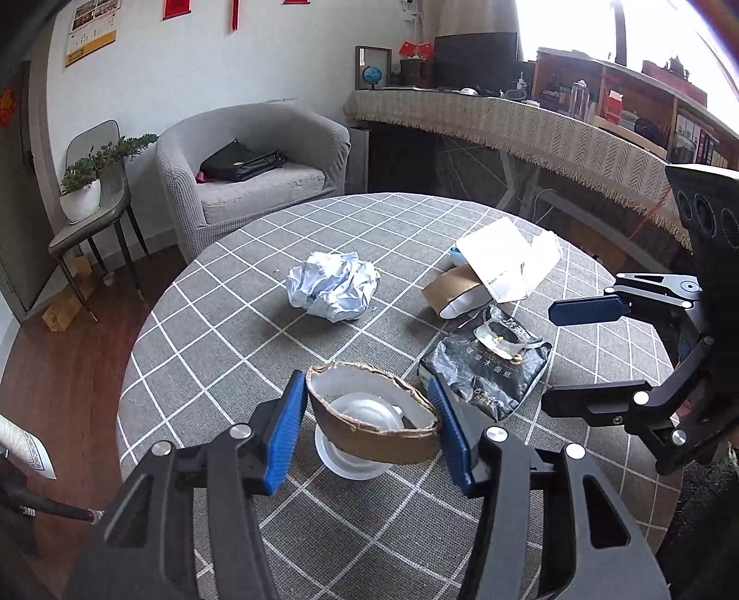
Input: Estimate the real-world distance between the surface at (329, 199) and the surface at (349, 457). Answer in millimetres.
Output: Best guess: 320 millimetres.
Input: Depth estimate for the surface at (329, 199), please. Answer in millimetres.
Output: Depth: 355 millimetres.
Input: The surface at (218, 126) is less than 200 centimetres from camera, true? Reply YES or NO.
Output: YES
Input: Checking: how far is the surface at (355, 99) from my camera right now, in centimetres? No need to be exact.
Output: I'd say 132 centimetres.
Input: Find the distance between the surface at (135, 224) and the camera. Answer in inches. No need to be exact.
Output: I'd say 41 inches.
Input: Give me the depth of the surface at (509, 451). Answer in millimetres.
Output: Roughly 66 millimetres.
